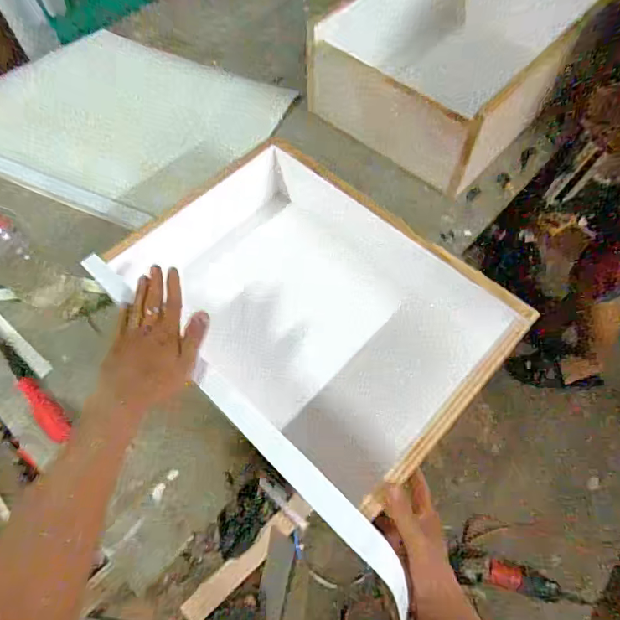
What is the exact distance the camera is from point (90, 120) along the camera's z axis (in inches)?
33.55

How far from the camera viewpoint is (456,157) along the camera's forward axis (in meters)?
0.71

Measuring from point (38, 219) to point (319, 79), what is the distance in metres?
0.51

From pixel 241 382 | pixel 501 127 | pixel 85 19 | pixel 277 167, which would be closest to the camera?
pixel 241 382

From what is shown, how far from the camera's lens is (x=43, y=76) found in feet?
2.84

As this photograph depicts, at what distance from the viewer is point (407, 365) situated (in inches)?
23.27

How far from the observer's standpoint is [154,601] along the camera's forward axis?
1.641 ft

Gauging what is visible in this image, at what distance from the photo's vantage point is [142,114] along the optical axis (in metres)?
0.86

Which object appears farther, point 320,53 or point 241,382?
point 320,53

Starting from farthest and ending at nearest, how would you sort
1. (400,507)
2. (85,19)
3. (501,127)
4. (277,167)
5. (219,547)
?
(85,19) → (501,127) → (277,167) → (219,547) → (400,507)

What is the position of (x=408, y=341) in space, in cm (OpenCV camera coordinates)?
(12.8, 4.1, 61.1)

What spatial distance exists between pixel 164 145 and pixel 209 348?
17.16 inches

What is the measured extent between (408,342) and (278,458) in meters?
0.23

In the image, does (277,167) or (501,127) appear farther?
(501,127)

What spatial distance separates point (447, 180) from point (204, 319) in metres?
0.45

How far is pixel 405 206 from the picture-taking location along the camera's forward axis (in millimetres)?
809

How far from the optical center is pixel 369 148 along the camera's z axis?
0.82m

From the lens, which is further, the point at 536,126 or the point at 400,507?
the point at 536,126

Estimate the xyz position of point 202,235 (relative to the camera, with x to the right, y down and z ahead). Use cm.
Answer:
(-15.7, -10.9, 68.4)

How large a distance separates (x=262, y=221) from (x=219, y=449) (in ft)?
1.15

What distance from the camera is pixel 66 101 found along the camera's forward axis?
2.810 feet

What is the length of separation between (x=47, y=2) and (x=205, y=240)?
5.161 ft

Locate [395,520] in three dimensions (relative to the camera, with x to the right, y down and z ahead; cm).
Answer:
(8.5, 20.9, 46.5)
